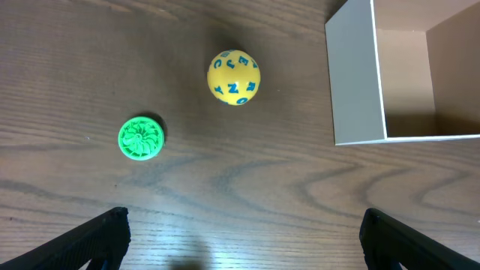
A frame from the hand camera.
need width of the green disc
Looks like 5.2 centimetres.
